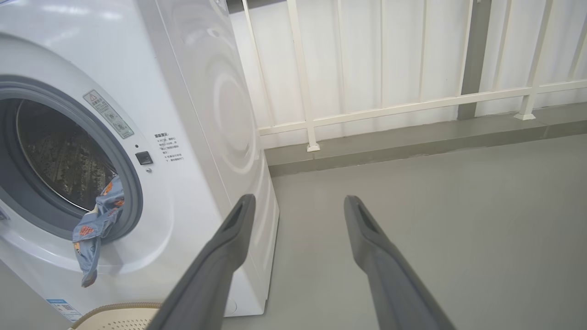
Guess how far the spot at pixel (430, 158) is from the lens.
Maybe 1.162 m.
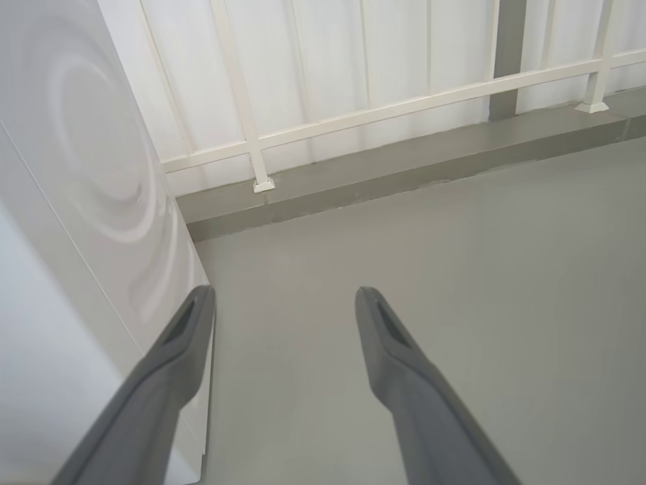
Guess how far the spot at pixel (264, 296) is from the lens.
Maybe 0.881 m.
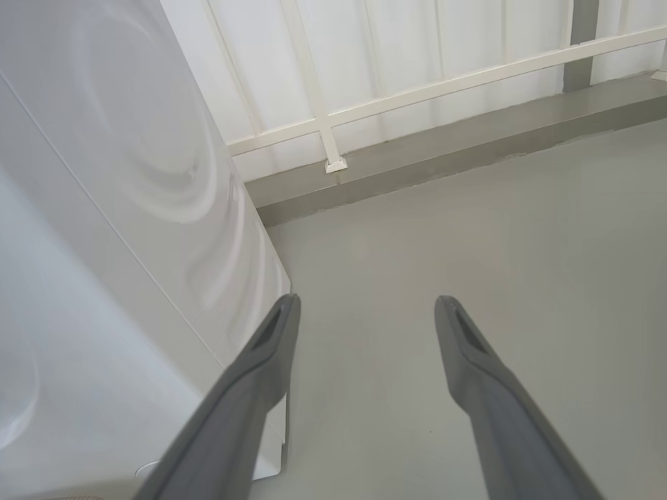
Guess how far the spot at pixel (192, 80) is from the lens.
Maybe 0.584 m.
